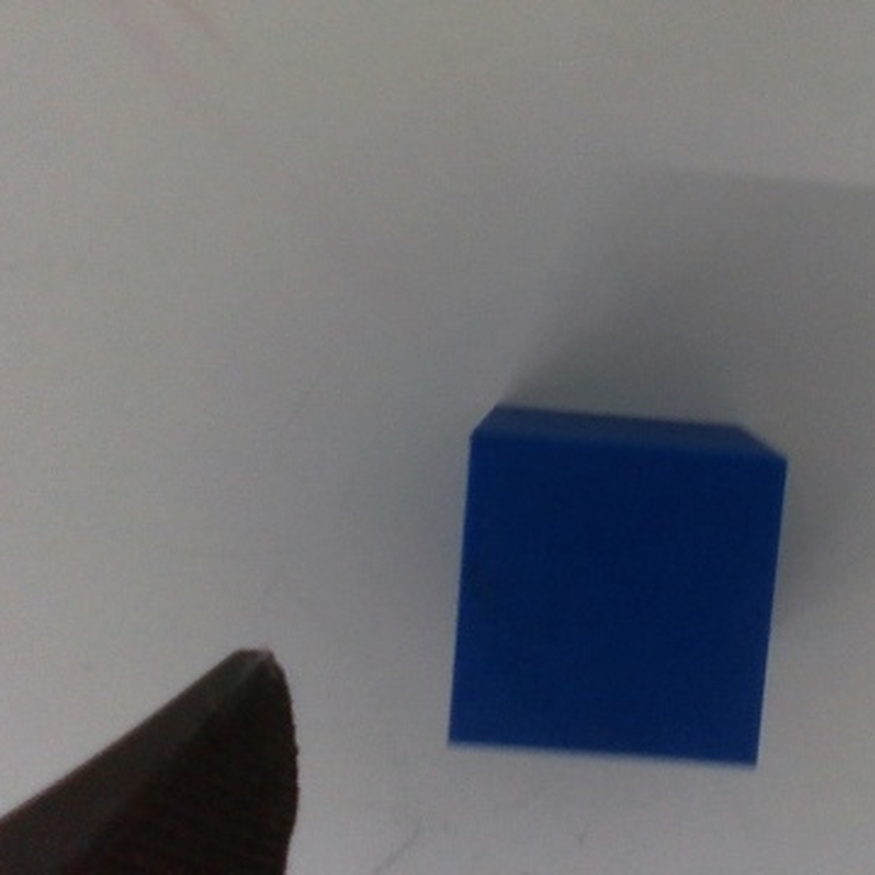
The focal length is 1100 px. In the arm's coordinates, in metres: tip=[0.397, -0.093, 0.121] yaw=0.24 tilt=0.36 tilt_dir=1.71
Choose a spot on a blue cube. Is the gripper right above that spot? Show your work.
Blue cube: at (621, 584)
Where the gripper would land: (599, 656)
Offset right in the image ≈ 0.003 m
Offset up in the image ≈ 0.012 m
Image right, in the arm's axes = (cos(yaw), sin(yaw)) = (cos(0.24), sin(0.24)) = (0.971, 0.238)
Image up, in the arm's axes = (-sin(yaw), cos(yaw)) = (-0.238, 0.971)
Move = offset right × image right + offset up × image up = 0.003 × (0.971, 0.238) + 0.012 × (-0.238, 0.971) = (0.000, 0.012) m
Target = tip + move = (0.397, -0.093) + (0.000, 0.012) = (0.397, -0.081) m
Distance to move = √(0.000² + 0.012²) = 0.012 m
Lined up (within 0.02 m)? 0.012 < 0.02, so yes
